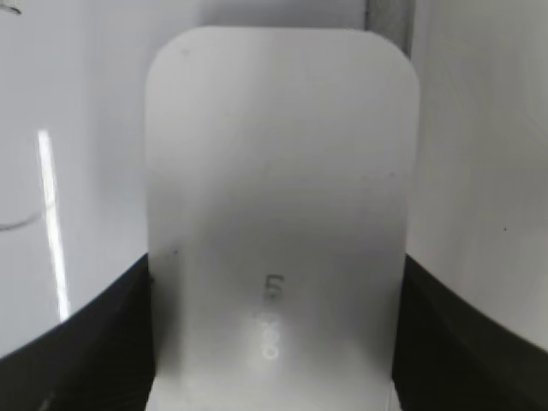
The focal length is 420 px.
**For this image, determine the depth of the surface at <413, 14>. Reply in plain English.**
The surface at <413, 14> appears at a camera distance of 130 mm.

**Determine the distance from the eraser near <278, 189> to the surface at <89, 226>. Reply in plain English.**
As the crow flies, the eraser near <278, 189> to the surface at <89, 226> is 92 mm.

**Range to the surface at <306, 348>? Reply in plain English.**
Along the camera's viewing axis, the surface at <306, 348> is 100 mm out.

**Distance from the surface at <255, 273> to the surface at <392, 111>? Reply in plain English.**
The surface at <392, 111> and the surface at <255, 273> sit about 47 mm from each other.

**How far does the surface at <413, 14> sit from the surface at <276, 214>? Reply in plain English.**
The Euclidean distance from the surface at <276, 214> to the surface at <413, 14> measures 81 mm.

